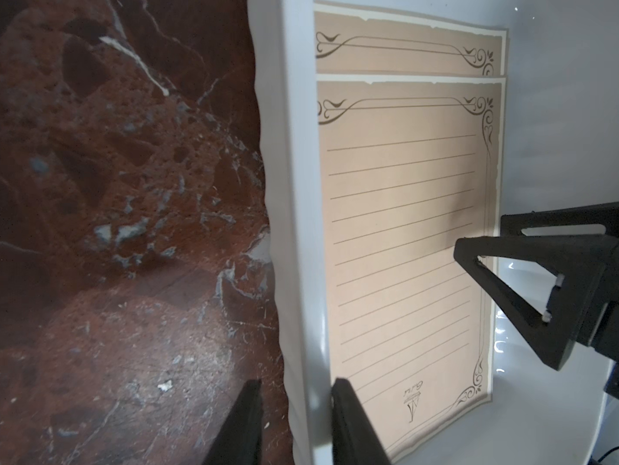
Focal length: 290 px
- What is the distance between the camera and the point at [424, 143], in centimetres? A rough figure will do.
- 18 centimetres
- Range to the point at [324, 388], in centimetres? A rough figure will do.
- 9 centimetres
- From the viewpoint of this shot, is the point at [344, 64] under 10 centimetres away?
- no
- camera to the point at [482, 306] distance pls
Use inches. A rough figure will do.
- 10 inches
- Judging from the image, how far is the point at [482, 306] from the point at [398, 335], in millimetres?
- 93 millimetres
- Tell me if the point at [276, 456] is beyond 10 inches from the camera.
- no
